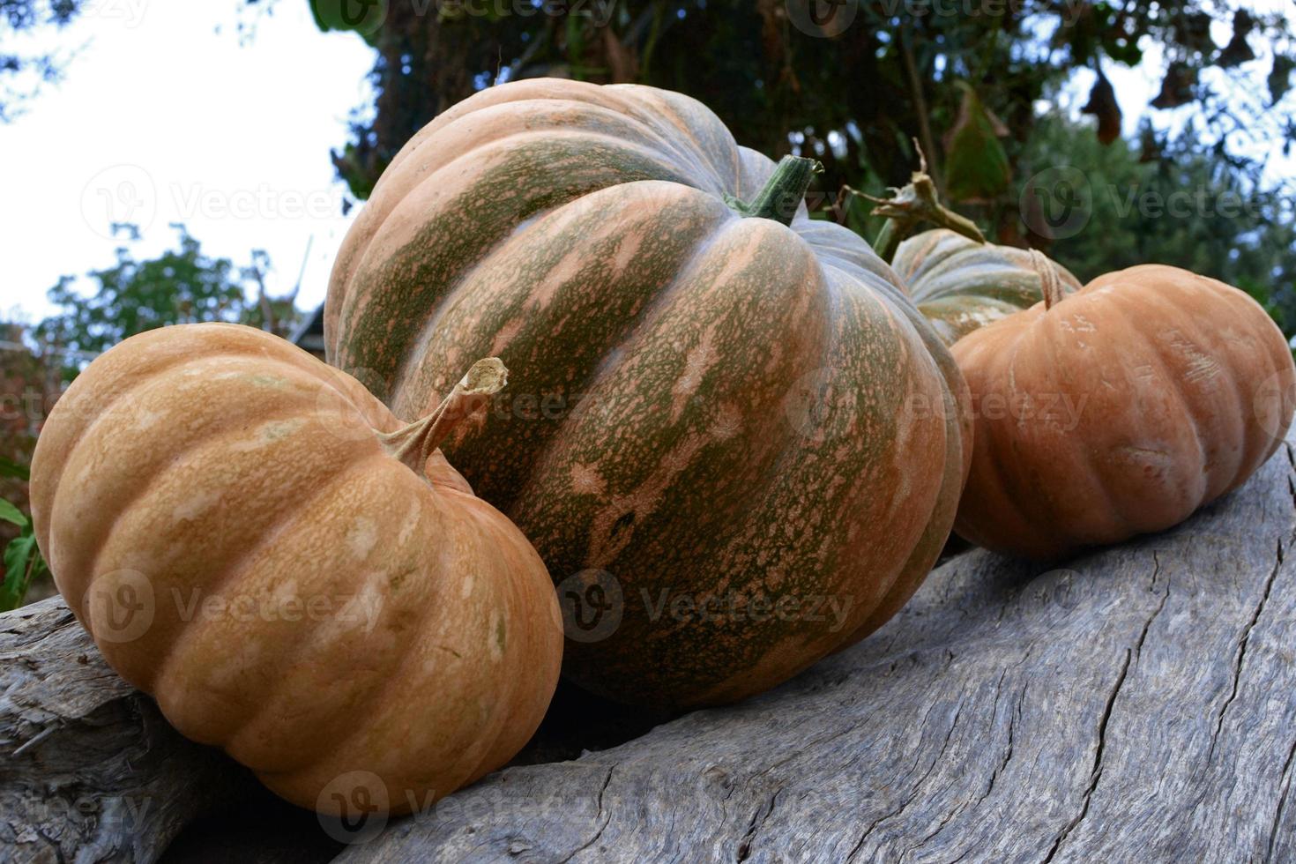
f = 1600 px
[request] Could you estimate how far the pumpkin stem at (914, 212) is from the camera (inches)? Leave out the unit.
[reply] 46.3
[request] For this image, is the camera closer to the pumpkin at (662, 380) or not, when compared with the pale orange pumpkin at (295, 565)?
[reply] no
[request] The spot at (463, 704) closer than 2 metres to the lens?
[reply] yes
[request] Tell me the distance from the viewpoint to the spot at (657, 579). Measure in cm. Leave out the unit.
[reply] 82.3
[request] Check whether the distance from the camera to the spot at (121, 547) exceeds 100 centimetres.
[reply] no
